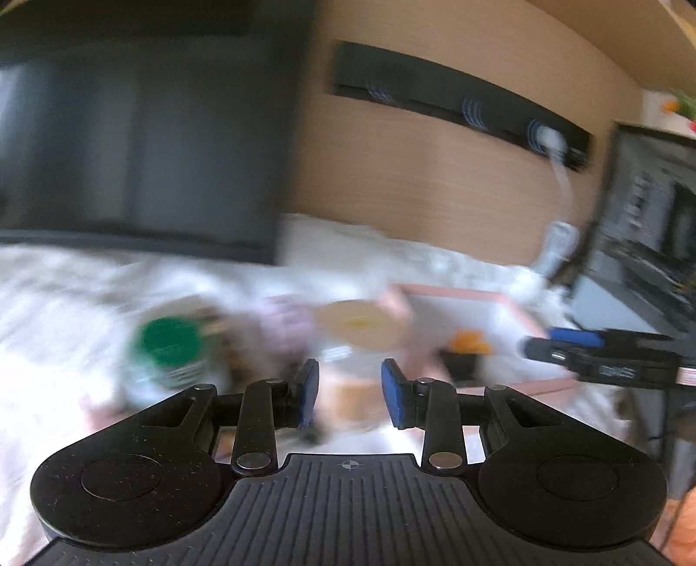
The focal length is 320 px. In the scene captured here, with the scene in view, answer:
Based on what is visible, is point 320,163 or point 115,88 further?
point 320,163

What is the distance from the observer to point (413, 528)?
0.041 m

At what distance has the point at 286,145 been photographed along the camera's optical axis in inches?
12.79

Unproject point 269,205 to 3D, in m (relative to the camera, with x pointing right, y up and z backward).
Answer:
(-0.090, 0.091, -0.347)

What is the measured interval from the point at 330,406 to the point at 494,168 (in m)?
0.462

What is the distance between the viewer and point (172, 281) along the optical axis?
397 mm

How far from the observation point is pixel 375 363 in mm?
247

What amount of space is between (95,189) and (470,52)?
576mm

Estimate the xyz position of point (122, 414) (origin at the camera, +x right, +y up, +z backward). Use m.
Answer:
(-0.194, -0.108, -0.211)

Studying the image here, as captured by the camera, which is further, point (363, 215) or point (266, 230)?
point (363, 215)

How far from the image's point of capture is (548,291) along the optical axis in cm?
56.8

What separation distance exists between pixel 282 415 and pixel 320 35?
1.619 ft

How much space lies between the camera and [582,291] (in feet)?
1.642

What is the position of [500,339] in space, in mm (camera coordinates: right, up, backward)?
(236, -82, -470)

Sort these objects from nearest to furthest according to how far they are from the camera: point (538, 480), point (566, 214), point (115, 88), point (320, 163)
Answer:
1. point (538, 480)
2. point (115, 88)
3. point (320, 163)
4. point (566, 214)

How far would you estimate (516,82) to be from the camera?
415 mm

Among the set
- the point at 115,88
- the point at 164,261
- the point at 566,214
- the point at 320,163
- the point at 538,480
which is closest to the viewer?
the point at 538,480

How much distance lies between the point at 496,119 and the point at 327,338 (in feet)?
1.438

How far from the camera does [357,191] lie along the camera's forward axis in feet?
1.607

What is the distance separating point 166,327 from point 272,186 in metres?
0.188

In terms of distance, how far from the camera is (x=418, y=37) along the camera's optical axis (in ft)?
1.245

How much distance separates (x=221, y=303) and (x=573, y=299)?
609 mm

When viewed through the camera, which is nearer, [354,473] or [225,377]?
[354,473]
